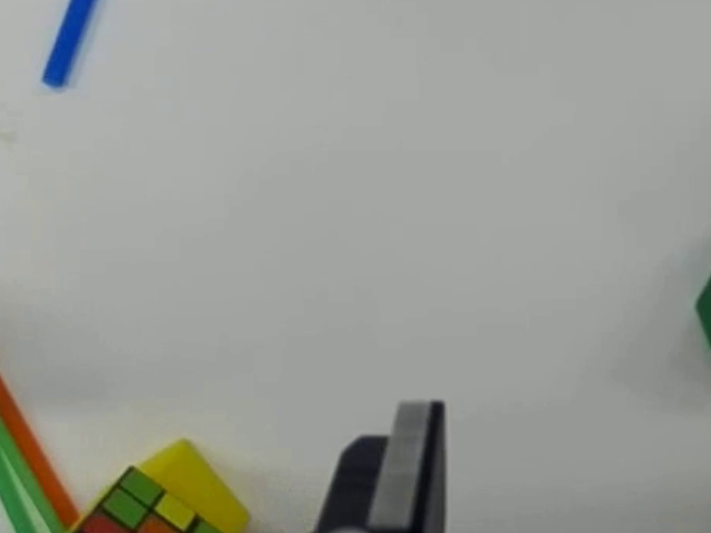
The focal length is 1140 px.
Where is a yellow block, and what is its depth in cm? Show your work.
Pixel: (182, 470)
Edge pixels: (160, 452), (248, 521)
Size in pixels = √((248 - 160)² + (521 - 452)²) = 112 px
Real size ≈ 4.9 cm
Distance from the camera = focal length · real size / size in pixels = 1140 · 4.9 / 112 = 49.9 cm
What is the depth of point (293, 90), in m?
0.446
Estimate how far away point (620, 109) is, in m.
0.445
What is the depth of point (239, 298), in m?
0.475
